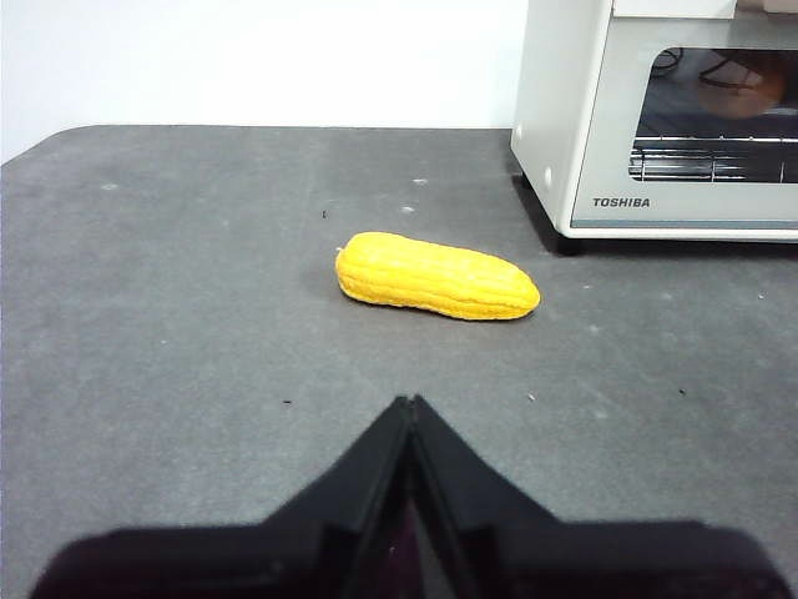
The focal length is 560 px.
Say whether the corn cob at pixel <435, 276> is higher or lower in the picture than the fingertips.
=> higher
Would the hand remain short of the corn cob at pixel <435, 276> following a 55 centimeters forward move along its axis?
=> no
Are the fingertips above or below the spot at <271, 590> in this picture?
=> above
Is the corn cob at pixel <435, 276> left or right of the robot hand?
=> right
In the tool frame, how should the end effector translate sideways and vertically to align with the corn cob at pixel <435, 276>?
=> right 1.6 centimeters, down 4.0 centimeters
